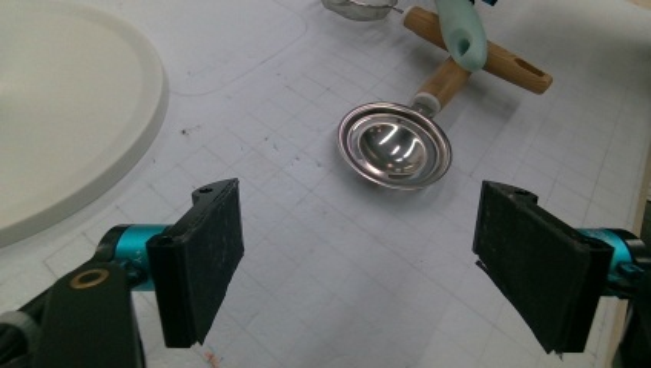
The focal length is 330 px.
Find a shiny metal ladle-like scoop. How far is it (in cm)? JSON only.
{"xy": [393, 143], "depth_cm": 21.3}
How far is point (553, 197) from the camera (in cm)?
21.7
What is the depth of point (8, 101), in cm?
19.7
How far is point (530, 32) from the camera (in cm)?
33.1
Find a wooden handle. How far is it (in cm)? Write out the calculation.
Pixel: (441, 86)
Edge pixels: (431, 77), (453, 96)
Size in the image = √((453 − 431)² + (96 − 77)²) = 29 px
Real size ≈ 2.1 cm
Depth = focal length × real size ÷ size in the image = 330 × 2.1 ÷ 29 = 23.9 cm
